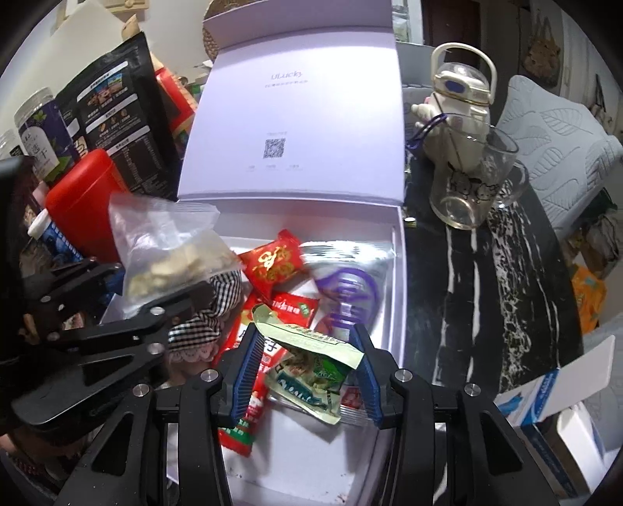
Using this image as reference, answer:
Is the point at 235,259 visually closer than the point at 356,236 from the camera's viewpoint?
Yes

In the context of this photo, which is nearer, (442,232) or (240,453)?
(240,453)

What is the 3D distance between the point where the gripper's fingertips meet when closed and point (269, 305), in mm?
67

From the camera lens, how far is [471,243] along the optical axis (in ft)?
0.71

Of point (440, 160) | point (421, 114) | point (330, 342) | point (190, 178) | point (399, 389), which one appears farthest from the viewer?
point (421, 114)

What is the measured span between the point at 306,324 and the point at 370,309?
2.17 inches

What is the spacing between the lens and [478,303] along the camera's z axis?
0.17 m

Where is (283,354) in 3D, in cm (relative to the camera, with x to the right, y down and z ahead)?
(-1.6, 6.2, 15.8)

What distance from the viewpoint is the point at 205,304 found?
0.15 metres

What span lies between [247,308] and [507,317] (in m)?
0.23

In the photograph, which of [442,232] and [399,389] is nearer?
[399,389]

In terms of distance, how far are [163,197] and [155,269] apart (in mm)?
219

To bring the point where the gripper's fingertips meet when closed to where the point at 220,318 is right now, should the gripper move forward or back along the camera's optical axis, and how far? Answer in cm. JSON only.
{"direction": "forward", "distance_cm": 4.0}

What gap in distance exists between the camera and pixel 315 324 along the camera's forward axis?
0.18 meters

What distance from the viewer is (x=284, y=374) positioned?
135 mm

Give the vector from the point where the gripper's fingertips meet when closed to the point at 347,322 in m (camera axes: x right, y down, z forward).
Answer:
(0.024, -0.002, 0.012)

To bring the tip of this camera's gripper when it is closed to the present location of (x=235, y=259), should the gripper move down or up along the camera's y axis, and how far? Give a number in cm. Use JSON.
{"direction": "up", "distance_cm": 4.1}

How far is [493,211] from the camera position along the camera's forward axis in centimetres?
24.0

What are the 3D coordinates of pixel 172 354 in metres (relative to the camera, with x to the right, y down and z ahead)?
(-0.089, 0.059, 0.133)

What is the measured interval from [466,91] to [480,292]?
0.24 metres

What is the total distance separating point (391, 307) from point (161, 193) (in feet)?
1.04

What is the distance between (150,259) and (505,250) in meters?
0.33

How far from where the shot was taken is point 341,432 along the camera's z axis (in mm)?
132

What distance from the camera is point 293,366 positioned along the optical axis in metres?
0.13

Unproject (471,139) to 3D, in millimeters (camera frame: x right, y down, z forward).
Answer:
(140, -107, 147)

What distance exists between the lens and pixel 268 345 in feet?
0.55

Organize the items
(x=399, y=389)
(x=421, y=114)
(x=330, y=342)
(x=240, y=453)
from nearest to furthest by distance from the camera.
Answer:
(x=399, y=389)
(x=330, y=342)
(x=240, y=453)
(x=421, y=114)
